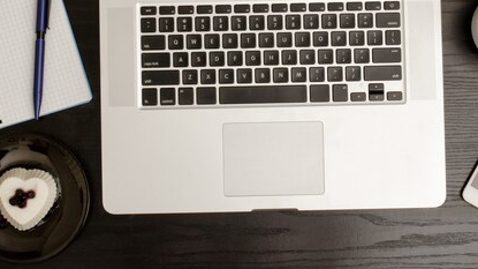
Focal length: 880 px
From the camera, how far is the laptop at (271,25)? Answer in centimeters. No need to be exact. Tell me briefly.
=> It's roughly 92 cm from the lens.
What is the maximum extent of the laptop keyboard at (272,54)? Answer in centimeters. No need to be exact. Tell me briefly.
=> It comes to about 27 cm.
